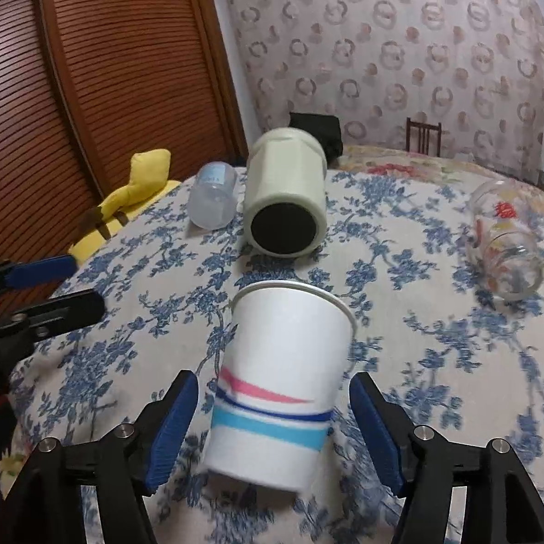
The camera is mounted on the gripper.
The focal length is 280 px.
[request] How wide must the gripper open to fit around the cup at [285, 361]? No need to be exact.
[reply] 51 mm.
[request] Taking depth into account, what's the distance between the cup at [285, 361] and the yellow plush toy at [149, 182]? No need to be exact.
[reply] 670 mm.
